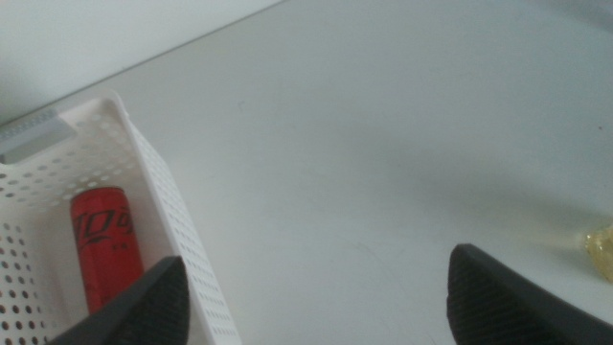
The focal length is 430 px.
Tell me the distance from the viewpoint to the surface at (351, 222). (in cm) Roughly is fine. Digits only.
47
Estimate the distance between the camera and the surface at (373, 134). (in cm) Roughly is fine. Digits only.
50
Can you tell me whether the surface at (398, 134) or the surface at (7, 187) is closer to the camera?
surface at (7, 187)
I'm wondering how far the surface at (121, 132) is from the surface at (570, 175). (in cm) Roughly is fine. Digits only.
46
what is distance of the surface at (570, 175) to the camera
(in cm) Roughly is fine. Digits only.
46
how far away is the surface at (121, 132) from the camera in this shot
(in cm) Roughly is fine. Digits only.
42
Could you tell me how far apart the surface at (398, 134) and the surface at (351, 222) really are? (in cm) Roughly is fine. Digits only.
12
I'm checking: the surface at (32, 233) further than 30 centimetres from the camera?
yes
